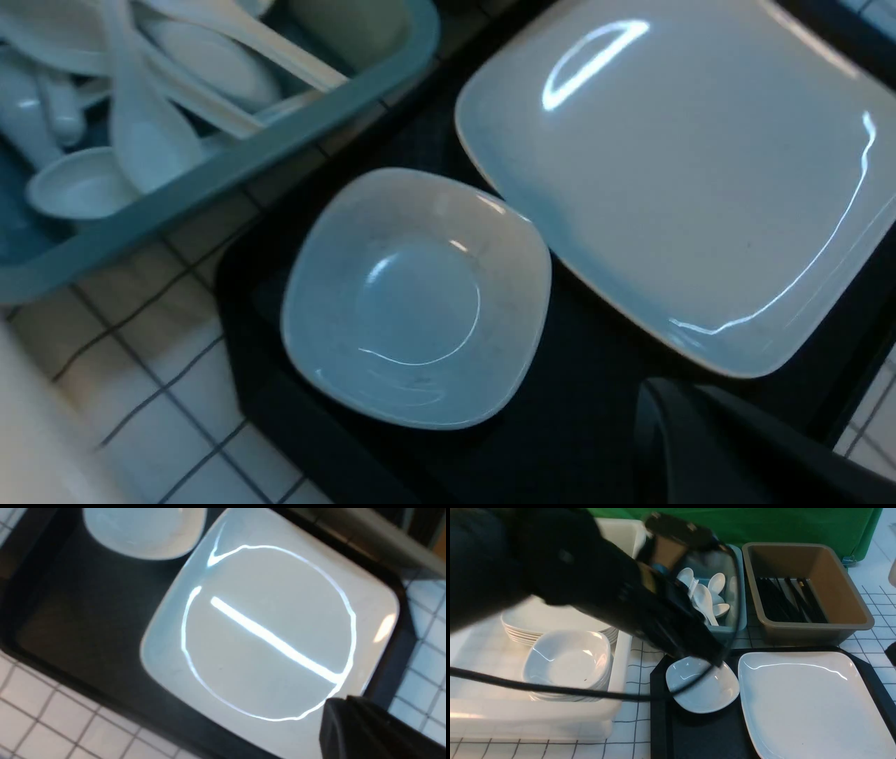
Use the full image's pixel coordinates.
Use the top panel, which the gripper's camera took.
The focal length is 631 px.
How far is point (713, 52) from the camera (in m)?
0.400
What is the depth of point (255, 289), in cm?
31.9
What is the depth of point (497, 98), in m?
0.361
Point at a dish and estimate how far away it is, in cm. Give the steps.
Location: (412, 297)
Opposite edges: (300, 251), (536, 350)
Size in the image = √((536 − 300)² + (350 − 251)²) = 256 px
Physical size ≈ 12.3 cm
Depth = focal length × physical size ÷ size in the image = 631 × 12.3 ÷ 256 = 30.3 cm
